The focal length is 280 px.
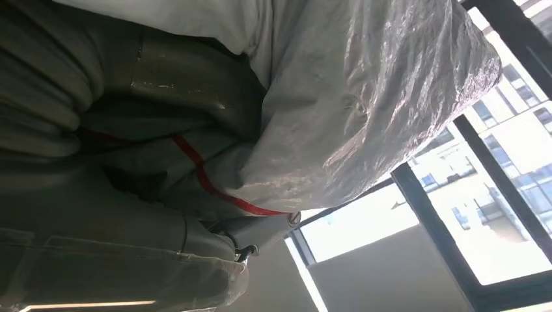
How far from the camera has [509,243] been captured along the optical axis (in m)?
2.28

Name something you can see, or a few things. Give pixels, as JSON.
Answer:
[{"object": "crinkled package", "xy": [364, 110]}]

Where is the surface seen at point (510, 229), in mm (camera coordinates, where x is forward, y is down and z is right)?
(2270, 576, 1923)

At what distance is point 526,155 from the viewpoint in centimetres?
218.7

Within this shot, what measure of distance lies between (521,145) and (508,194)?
397mm

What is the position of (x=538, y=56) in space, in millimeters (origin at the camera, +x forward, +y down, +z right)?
(2111, -781, 1995)

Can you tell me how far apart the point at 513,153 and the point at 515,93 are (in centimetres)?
47.5

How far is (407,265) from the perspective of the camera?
8.102 ft

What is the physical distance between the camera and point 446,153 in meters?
2.45

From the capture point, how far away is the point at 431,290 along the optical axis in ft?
7.83

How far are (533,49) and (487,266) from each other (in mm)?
1786

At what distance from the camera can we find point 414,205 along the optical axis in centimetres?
252.2

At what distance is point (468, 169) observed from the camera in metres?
2.38

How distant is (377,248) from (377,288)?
342 mm

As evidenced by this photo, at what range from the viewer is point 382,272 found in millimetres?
2481
